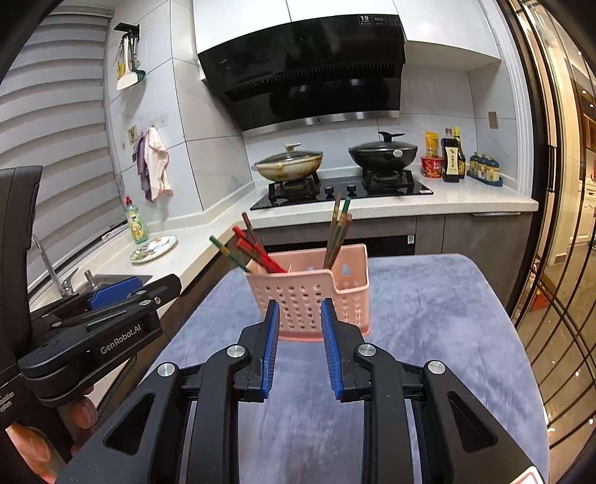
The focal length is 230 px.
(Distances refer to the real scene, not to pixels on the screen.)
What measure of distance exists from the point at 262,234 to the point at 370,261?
17.97 inches

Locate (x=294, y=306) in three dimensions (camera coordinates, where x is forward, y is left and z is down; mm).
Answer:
(346, 8, 86)

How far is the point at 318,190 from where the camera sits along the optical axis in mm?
1010

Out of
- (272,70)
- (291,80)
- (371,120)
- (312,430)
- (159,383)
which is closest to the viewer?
(159,383)

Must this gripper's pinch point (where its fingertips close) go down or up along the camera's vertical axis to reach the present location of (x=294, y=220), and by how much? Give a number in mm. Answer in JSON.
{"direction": "up", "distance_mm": 140}

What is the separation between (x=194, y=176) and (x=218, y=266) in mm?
379

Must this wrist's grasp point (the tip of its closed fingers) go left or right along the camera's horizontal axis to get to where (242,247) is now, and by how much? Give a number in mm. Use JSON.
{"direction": "left", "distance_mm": 75}

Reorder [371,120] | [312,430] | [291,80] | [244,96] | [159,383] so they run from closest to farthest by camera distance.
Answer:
1. [159,383]
2. [312,430]
3. [291,80]
4. [244,96]
5. [371,120]

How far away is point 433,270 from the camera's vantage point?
0.466 metres

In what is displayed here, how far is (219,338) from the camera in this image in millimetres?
413

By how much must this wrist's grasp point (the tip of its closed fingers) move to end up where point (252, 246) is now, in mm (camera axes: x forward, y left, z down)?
(176, 65, -42)

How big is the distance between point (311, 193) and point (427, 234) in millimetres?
514

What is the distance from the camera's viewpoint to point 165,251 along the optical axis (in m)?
0.685

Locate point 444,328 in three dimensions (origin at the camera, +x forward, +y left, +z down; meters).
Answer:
(0.321, -0.247, 0.133)

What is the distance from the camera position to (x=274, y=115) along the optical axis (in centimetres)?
107.0

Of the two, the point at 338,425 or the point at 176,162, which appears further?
the point at 176,162

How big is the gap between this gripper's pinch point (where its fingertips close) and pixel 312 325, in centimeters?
24.6

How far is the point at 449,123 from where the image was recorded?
0.979m

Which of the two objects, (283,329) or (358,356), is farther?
(283,329)

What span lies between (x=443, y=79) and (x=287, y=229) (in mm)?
1259

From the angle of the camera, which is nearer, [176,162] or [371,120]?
[176,162]

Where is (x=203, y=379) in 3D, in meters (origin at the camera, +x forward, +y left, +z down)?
(0.062, 0.031, 0.042)

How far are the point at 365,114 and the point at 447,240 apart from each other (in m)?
0.757

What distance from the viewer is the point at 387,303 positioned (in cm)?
41.4

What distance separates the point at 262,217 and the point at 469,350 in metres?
0.752

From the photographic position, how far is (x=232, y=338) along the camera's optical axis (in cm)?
40.9

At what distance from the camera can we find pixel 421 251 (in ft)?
2.614
